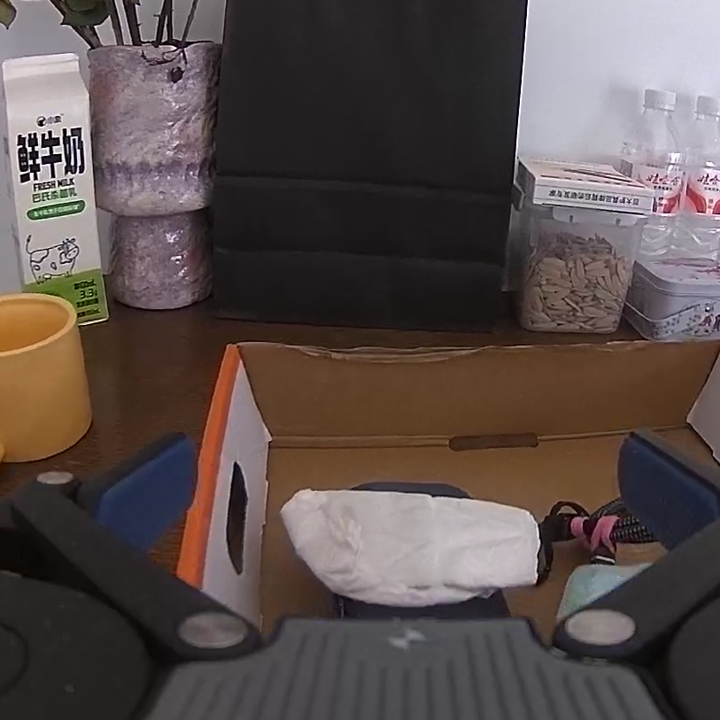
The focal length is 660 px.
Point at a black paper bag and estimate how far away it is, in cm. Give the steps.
Pixel: (369, 135)
Edge pixels: (222, 77), (518, 99)
Apparent size = sqrt((518 - 222)^2 + (99 - 77)^2) = 297 px
Physical size ≈ 24.5 cm
Depth = focal length * physical size / apparent size = 660 * 24.5 / 297 = 54.4 cm
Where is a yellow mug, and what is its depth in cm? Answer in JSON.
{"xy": [14, 391], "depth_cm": 32.8}
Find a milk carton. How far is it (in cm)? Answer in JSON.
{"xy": [55, 188], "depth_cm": 48.3}
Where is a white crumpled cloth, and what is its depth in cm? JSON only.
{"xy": [413, 547], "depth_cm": 25.6}
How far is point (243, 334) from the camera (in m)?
0.55
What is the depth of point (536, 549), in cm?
26.2
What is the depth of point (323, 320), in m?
0.58
